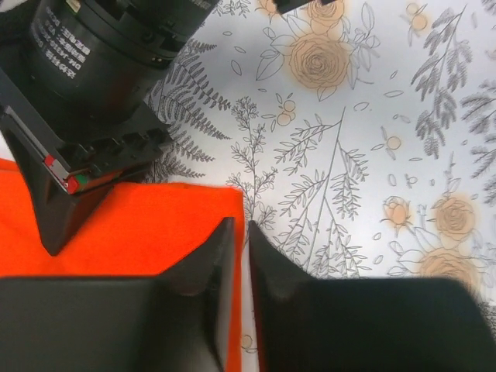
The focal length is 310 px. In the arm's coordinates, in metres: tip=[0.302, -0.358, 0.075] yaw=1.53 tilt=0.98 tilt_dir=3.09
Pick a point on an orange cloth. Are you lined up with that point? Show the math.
Orange cloth: pixel (145, 226)
Where the gripper would land if lowered straight down: (239, 224)
Offset right in the image ≈ -0.057 m
Offset up in the image ≈ -0.002 m
Image right, in the arm's axes = (cos(yaw), sin(yaw)) = (cos(1.53), sin(1.53)) = (0.041, 0.999)
Image up, in the arm's axes = (-sin(yaw), cos(yaw)) = (-0.999, 0.041)
Move = offset right × image right + offset up × image up = -0.057 × (0.041, 0.999) + (-0.002) × (-0.999, 0.041) = (0.000, -0.057) m
Target = tip + move = (0.302, -0.358) + (0.000, -0.057) = (0.302, -0.415) m
Distance to move = √(0.000² + (-0.057)²) = 0.057 m
Lined up (within 0.02 m)? 0.057 ≥ 0.02, so no
